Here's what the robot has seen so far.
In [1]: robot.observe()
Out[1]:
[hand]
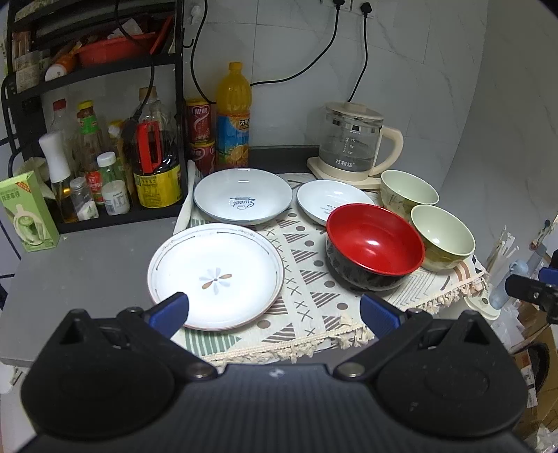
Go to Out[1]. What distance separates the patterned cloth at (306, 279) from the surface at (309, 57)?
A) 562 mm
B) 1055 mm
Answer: A
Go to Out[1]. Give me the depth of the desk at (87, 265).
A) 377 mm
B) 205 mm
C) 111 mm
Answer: A
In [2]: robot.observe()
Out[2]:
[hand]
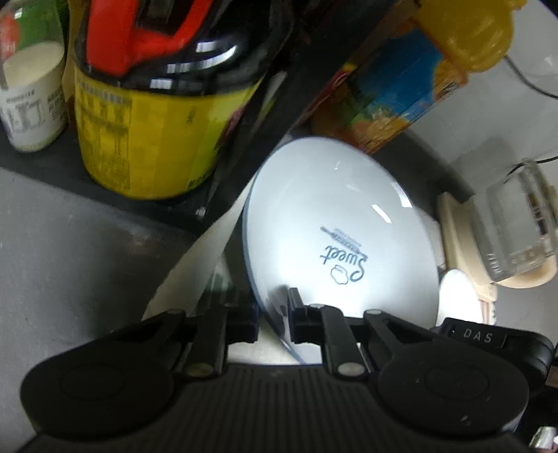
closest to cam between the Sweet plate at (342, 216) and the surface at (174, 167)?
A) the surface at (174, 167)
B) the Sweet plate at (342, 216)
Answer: A
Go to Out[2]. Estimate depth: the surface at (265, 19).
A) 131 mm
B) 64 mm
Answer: B
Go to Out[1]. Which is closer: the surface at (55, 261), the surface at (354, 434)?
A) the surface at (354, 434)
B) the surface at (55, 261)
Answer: A
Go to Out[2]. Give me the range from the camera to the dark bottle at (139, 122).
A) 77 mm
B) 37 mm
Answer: A
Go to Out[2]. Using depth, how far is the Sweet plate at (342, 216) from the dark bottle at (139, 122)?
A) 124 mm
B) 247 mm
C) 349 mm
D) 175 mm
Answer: D
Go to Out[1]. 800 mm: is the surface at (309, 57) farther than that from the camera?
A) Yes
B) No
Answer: B
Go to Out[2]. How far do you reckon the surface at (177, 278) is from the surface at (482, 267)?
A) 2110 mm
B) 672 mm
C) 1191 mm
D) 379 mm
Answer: D
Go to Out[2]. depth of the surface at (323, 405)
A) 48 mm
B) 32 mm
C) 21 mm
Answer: A
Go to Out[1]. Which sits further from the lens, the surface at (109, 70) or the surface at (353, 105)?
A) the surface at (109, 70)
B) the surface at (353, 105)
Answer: B
